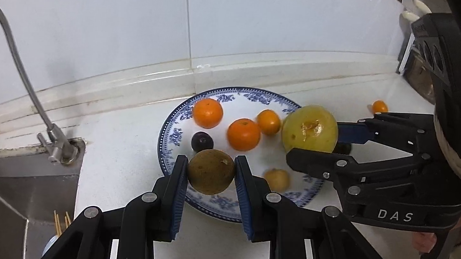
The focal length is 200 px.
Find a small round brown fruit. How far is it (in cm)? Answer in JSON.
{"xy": [210, 168], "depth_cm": 10.1}
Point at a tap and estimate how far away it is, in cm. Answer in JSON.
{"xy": [61, 150], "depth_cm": 21.6}
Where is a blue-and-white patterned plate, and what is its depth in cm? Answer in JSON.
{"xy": [240, 102], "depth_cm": 30.7}
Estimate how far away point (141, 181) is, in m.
0.21
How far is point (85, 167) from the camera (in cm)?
21.7
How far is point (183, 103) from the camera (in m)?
0.29
